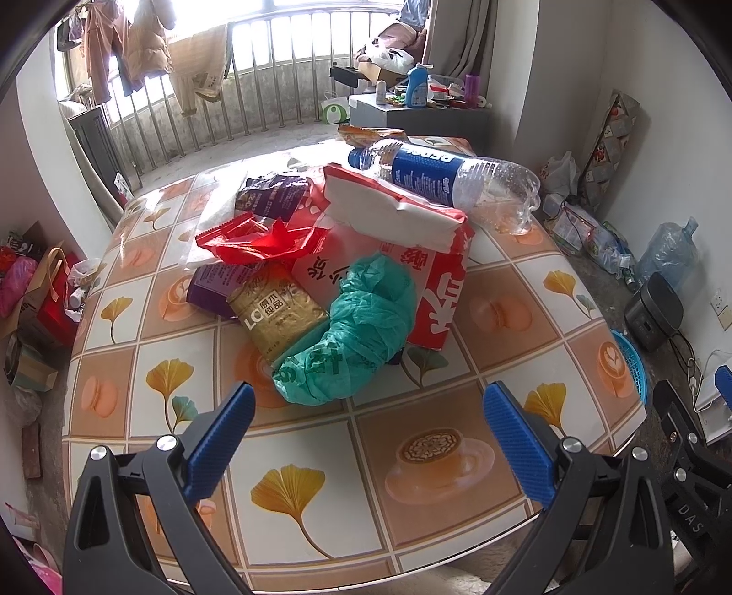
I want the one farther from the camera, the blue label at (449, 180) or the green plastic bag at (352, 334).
the blue label
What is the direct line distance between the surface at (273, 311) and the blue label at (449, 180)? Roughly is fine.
about 182 millimeters
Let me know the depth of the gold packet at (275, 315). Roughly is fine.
about 186 millimeters
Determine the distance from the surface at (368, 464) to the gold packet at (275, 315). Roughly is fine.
about 117 millimeters
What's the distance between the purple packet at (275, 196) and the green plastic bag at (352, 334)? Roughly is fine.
about 178 millimeters
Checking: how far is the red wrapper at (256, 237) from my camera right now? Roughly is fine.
about 212 millimeters
